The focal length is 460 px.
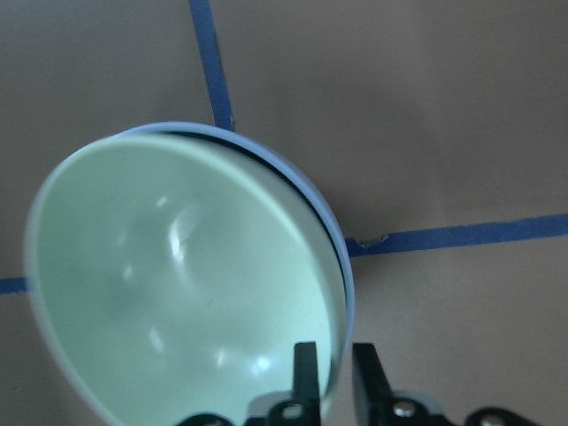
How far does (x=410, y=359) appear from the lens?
0.234m

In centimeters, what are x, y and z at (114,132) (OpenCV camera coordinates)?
(-8.9, -4.3, 24.7)

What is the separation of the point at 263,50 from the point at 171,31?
0.048 metres

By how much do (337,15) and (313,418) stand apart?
0.538 ft

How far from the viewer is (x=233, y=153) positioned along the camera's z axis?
188 millimetres

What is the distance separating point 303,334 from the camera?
0.211 m

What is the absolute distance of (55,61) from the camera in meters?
0.246

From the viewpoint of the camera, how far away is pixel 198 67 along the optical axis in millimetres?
225

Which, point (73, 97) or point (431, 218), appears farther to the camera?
point (73, 97)

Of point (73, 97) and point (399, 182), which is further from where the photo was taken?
point (73, 97)

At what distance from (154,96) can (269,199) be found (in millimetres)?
100

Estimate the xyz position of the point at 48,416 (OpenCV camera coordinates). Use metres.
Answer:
(-0.157, 0.136, 0.317)

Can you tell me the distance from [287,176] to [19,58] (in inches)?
6.51

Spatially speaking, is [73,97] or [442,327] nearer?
[442,327]

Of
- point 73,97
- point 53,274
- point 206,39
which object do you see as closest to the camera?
point 53,274

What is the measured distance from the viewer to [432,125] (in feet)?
0.663

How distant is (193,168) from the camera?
20.5 cm

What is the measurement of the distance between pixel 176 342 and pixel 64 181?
8.9 centimetres

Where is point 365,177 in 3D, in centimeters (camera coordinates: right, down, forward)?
(3.8, -1.7, 21.6)

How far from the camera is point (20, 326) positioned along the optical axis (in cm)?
30.3

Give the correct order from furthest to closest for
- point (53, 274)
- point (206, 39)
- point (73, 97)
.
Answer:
point (73, 97), point (206, 39), point (53, 274)

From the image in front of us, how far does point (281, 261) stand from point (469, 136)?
0.102 m

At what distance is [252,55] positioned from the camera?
0.709 feet
